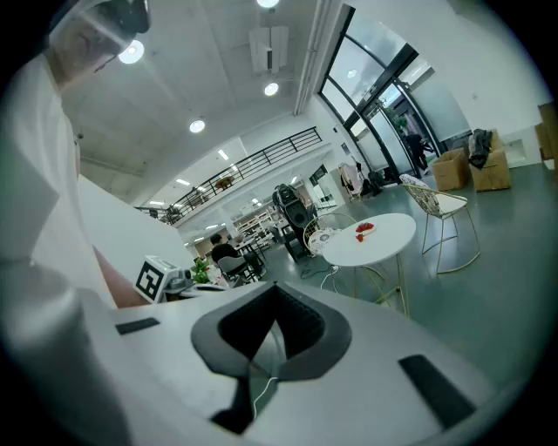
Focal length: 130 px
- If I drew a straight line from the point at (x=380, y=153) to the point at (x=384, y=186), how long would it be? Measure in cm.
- Close to 112.4 cm.
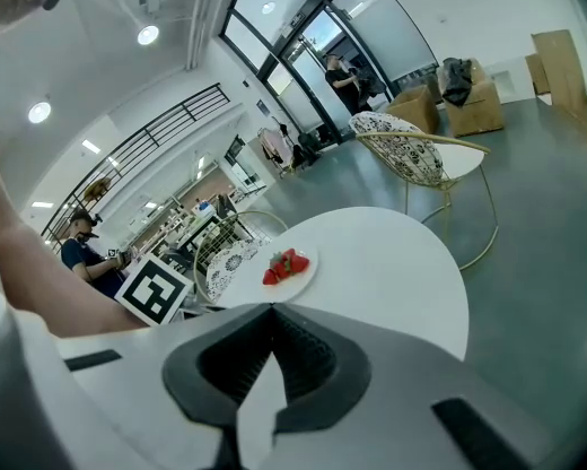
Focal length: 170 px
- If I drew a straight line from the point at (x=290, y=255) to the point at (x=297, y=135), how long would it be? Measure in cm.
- Close to 462.2 cm.
